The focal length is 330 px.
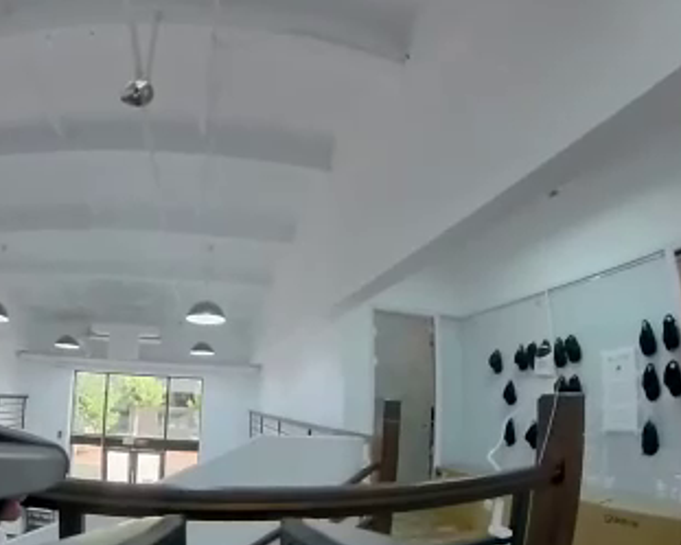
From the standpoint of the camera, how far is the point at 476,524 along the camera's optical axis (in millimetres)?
2693

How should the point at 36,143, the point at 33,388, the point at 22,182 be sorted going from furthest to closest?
1. the point at 33,388
2. the point at 22,182
3. the point at 36,143

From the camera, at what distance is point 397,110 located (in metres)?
2.412

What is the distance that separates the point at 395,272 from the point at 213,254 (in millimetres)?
2948

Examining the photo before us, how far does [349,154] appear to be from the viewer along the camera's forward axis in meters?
3.133

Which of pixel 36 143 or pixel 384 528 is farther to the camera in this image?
pixel 36 143

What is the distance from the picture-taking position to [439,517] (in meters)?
3.123

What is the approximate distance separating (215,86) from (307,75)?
2.411ft

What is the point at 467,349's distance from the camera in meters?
4.062

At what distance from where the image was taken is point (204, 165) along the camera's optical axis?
315.1cm

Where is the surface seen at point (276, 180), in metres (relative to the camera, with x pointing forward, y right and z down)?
(3.631, -0.653, -1.019)

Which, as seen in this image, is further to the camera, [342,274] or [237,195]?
[237,195]

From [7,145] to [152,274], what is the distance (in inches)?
99.38

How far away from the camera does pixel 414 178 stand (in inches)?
85.27

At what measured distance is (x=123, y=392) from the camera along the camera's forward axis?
4.031m

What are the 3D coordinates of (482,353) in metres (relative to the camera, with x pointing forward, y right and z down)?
(3.843, 1.678, 0.866)

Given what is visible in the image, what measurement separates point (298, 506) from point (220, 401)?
4474mm

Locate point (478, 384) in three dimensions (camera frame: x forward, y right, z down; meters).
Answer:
(3.783, 1.653, 1.212)

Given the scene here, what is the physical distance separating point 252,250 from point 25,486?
14.730 feet

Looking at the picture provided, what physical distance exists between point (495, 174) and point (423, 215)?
0.549 m

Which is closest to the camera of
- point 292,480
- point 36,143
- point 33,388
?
point 292,480

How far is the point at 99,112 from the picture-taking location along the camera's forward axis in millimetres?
2363

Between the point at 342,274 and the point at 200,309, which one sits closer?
the point at 342,274
